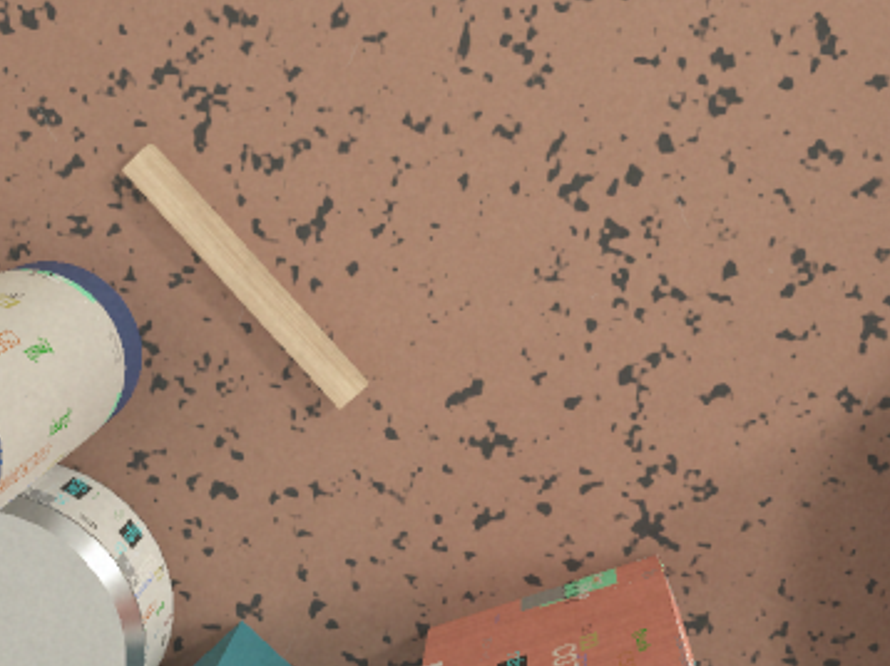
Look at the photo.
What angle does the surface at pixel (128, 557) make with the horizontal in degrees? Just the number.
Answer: 89
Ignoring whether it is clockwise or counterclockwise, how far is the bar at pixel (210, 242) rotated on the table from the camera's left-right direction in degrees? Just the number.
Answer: 49
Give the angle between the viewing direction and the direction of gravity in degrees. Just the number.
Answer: 13
